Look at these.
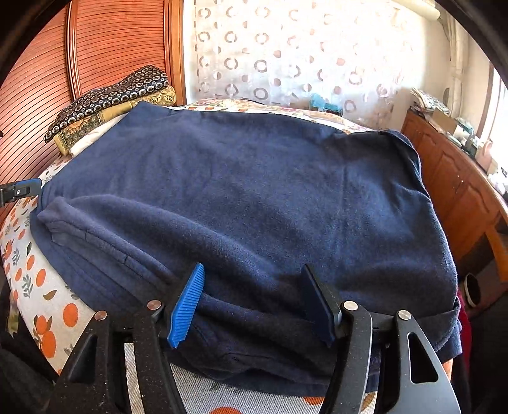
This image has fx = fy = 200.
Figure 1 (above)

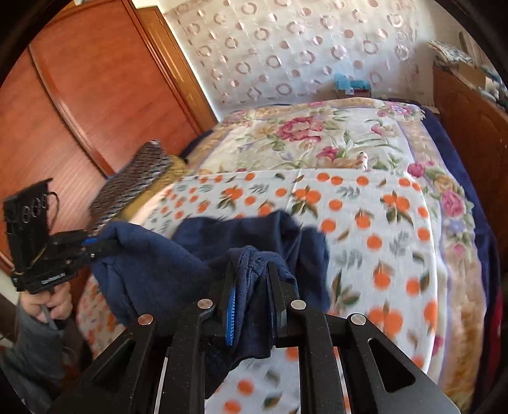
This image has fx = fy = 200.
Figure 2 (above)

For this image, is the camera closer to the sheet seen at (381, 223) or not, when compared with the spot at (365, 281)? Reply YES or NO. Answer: NO
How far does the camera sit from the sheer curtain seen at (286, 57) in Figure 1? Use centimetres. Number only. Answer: 141.6
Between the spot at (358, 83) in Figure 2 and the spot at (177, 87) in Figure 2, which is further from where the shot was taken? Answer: spot at (358, 83) in Figure 2
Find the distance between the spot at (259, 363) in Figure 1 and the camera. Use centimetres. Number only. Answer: 7.7
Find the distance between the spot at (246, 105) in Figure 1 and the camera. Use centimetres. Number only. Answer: 119.9
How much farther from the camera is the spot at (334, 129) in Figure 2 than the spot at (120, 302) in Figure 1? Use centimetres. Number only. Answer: 71.0
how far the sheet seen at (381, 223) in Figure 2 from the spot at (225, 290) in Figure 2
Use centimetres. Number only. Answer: 17.9
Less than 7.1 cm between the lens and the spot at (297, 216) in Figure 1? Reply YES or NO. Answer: NO
